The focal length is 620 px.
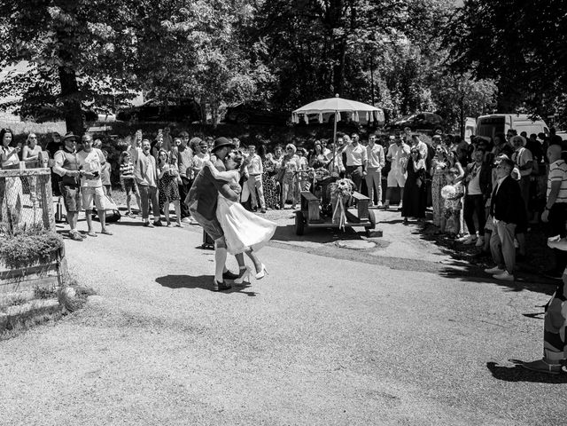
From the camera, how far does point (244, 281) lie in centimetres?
889

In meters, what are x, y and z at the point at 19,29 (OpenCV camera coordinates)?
(-8.32, -5.75, 19.39)

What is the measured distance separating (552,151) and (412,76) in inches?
1376

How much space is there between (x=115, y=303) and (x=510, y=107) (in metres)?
14.3

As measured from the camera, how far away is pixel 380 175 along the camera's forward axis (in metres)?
17.6

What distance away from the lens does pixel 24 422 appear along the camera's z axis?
4.82 meters

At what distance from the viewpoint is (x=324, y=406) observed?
5.09m

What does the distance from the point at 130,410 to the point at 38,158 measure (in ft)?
34.4

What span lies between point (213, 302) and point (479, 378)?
138 inches

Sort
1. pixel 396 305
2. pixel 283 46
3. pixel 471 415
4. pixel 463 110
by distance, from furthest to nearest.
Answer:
pixel 463 110 → pixel 283 46 → pixel 396 305 → pixel 471 415

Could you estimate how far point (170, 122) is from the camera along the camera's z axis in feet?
107

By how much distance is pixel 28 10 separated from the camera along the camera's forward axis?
19266 mm

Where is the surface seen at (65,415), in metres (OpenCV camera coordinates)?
(-1.74, 1.62, 4.92)

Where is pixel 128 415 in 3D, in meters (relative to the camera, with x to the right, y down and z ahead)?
(-1.23, 1.61, 4.89)

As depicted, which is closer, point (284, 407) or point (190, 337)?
point (284, 407)

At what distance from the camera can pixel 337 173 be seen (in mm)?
15234

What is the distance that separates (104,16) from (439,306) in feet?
54.1

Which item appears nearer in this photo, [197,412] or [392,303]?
[197,412]

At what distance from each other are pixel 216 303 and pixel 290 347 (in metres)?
1.73

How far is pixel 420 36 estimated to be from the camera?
32.7 meters

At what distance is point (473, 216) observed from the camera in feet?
39.8

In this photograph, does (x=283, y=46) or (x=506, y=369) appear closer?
(x=506, y=369)

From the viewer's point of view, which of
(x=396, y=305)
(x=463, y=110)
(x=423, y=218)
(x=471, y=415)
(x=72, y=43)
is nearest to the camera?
(x=471, y=415)
